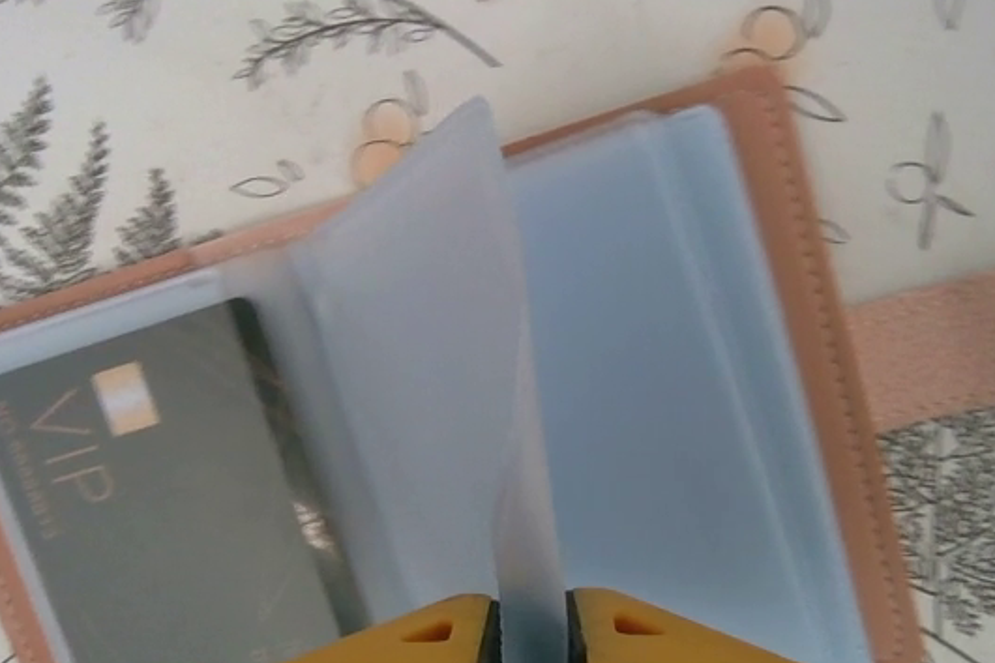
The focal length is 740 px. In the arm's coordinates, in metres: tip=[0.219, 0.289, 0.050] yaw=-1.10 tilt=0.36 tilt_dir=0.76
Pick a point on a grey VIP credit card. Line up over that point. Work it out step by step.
Grey VIP credit card: pixel (154, 512)
Going straight down, the gripper lands at: (551, 549)
Offset right in the image: about -0.069 m
Offset up in the image: about 0.005 m
Image right, in the arm's axes = (cos(yaw), sin(yaw)) = (cos(-1.10), sin(-1.10)) = (0.454, -0.891)
Image up, in the arm's axes = (-sin(yaw), cos(yaw)) = (0.891, 0.454)
Move = offset right * image right + offset up * image up = -0.069 * (0.454, -0.891) + 0.005 * (0.891, 0.454) = (-0.027, 0.064) m
Target = tip + move = (0.219, 0.289) + (-0.027, 0.064) = (0.192, 0.353) m
Distance to move = sqrt((-0.027)^2 + 0.064^2) = 0.069 m
Lined up to begin with (within 0.02 m)? 0.069 >= 0.02, so no
